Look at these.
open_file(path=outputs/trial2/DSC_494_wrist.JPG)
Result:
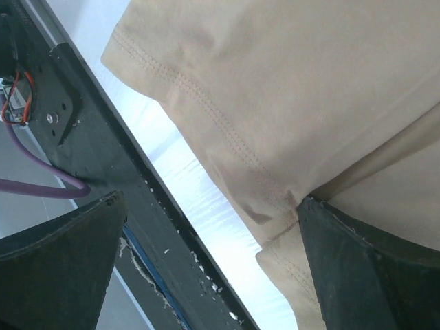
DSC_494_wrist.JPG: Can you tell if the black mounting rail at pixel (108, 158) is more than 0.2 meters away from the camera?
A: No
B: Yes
B: Yes
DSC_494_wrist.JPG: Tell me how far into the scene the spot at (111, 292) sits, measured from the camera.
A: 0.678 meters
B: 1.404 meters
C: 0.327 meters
C: 0.327 meters
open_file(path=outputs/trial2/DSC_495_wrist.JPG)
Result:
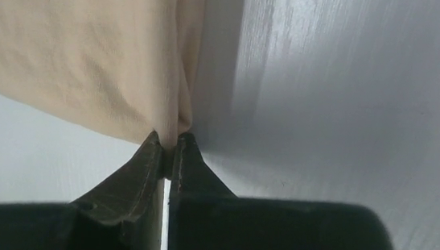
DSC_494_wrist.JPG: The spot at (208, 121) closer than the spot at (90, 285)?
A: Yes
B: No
B: No
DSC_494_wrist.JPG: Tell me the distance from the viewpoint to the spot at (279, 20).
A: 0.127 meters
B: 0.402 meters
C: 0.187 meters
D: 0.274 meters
A: 0.127 meters
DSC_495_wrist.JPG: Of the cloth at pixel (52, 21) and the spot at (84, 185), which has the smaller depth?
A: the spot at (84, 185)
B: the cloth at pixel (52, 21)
B: the cloth at pixel (52, 21)
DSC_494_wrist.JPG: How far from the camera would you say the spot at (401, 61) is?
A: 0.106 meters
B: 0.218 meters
A: 0.106 meters
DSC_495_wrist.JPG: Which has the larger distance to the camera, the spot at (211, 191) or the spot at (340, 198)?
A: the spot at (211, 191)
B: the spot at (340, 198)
B: the spot at (340, 198)
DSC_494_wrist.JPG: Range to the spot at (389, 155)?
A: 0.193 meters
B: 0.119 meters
B: 0.119 meters
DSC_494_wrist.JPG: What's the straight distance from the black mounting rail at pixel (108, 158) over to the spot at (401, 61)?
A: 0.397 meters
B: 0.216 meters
B: 0.216 meters
